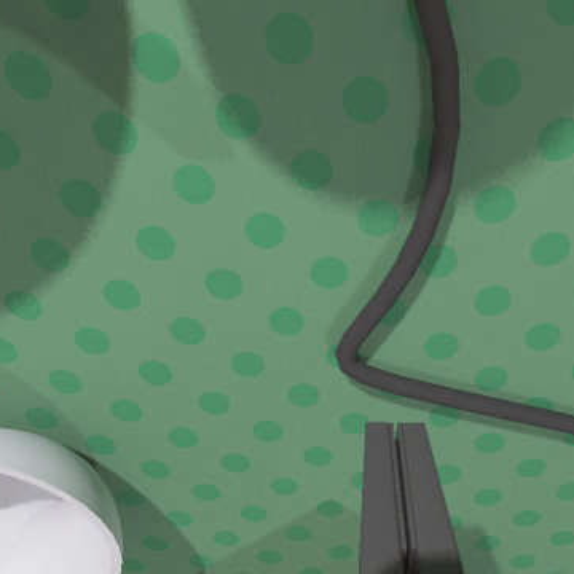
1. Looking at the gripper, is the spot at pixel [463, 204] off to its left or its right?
right
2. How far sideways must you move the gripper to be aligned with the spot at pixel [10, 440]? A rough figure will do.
left by 11 centimetres
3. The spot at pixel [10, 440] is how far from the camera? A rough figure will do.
around 16 centimetres
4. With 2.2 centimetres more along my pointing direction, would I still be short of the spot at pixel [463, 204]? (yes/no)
yes
